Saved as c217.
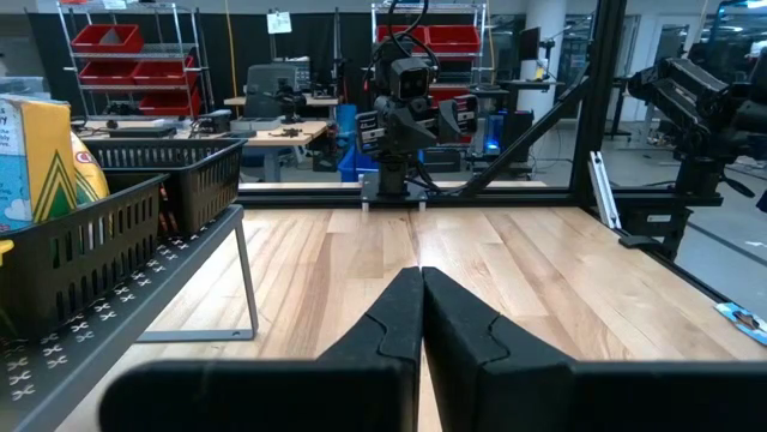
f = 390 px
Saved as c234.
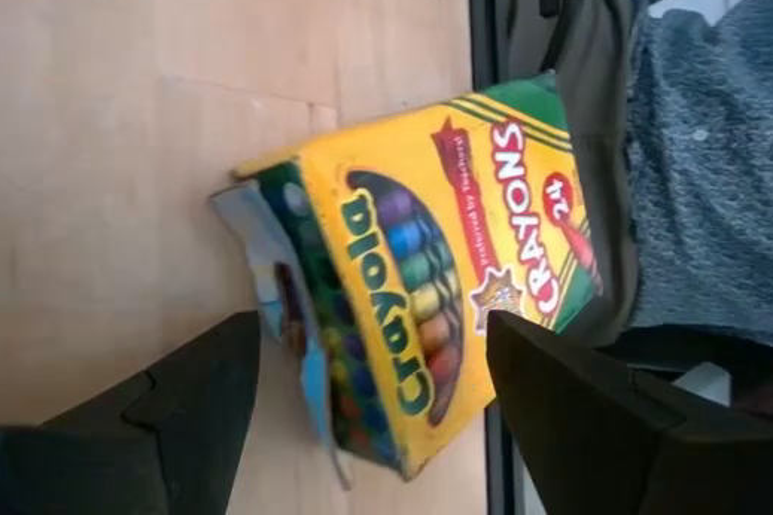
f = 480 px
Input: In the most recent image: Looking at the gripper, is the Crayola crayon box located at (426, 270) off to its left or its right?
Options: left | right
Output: right
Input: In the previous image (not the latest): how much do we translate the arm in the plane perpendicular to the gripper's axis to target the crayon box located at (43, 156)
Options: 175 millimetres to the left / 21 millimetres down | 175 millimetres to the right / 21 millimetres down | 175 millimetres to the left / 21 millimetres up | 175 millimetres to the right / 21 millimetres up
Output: 175 millimetres to the left / 21 millimetres up
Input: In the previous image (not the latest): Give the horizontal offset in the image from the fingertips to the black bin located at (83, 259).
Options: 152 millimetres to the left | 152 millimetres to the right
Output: 152 millimetres to the left
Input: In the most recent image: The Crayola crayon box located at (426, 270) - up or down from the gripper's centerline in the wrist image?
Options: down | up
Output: up
